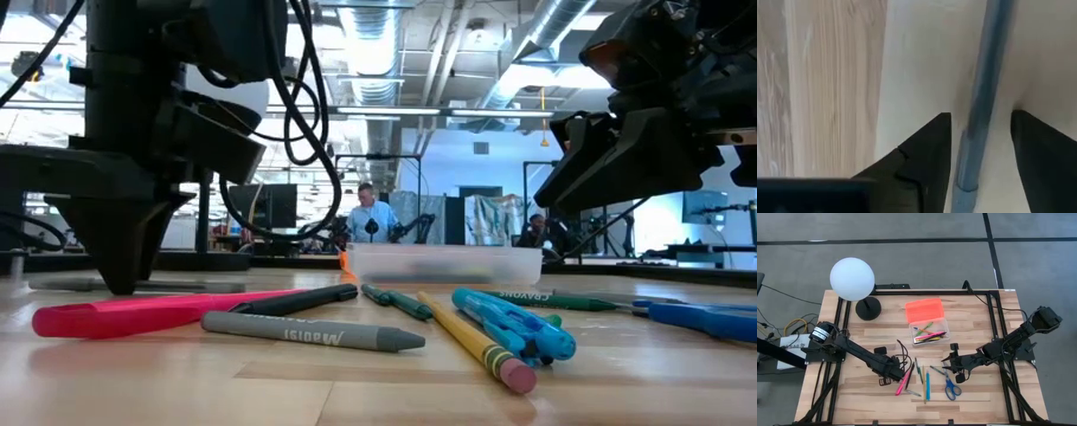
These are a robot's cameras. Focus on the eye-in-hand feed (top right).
The depth of the thin grey stick located at (x=988, y=46) is 8.7 cm.
Aligning the fingers with the thin grey stick located at (x=988, y=46), as seen in the wrist camera, takes a vertical move of 3.4 cm up.
